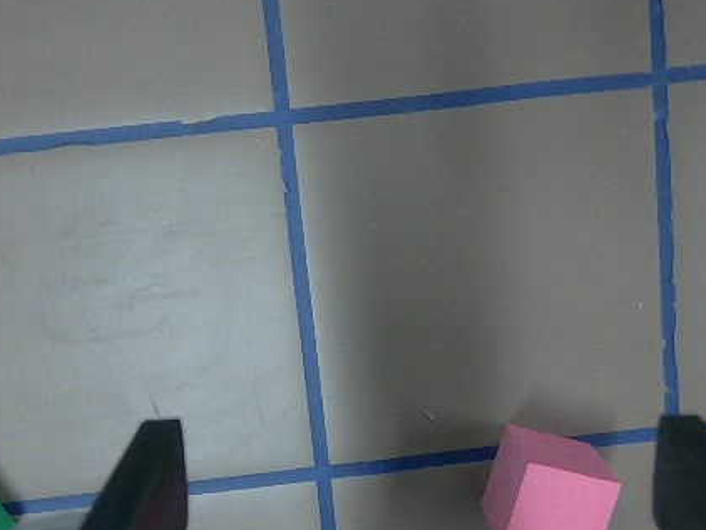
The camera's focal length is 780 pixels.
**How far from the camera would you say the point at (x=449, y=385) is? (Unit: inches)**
About 20.6 in.

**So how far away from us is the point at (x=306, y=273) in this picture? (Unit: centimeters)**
Its depth is about 50.7 cm.

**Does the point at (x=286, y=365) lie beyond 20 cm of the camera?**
Yep.

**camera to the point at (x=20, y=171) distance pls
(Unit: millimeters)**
Depth: 490 mm.

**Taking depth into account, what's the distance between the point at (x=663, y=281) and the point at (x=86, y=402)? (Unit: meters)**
approx 0.388 m

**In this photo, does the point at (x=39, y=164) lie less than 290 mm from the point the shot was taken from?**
Nope.

